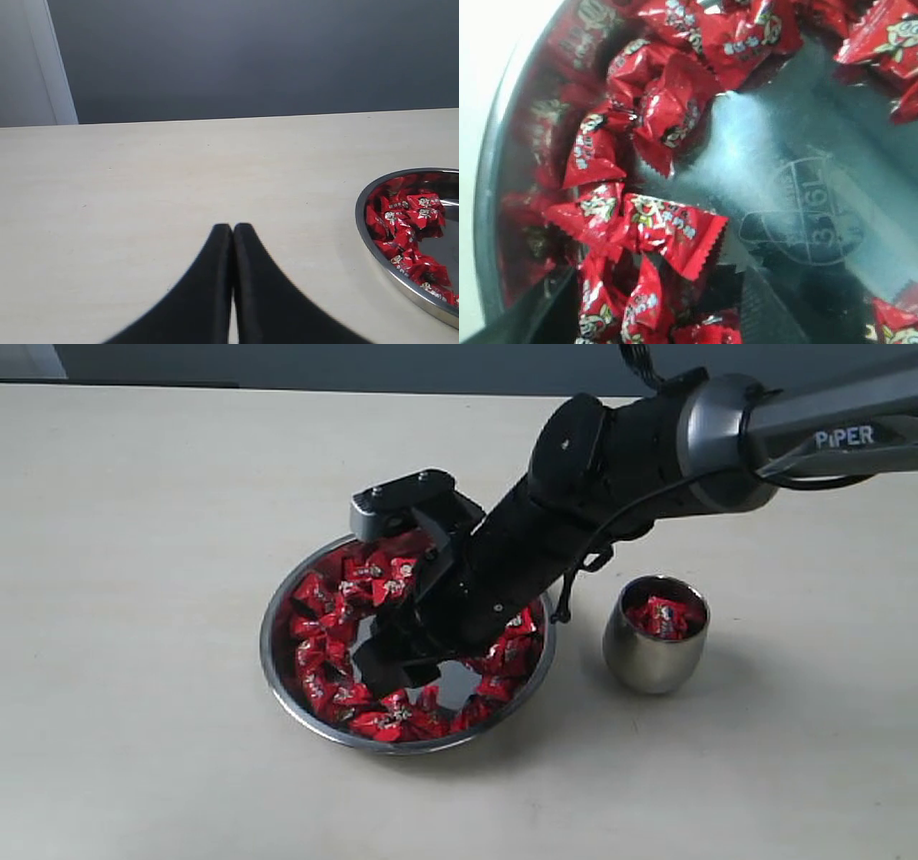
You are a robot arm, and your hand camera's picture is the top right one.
(1) whats the distance to the steel bowl at (x=800, y=212) from the gripper fingers
Give it in millimeters. Leave out the unit.
Solution: 61
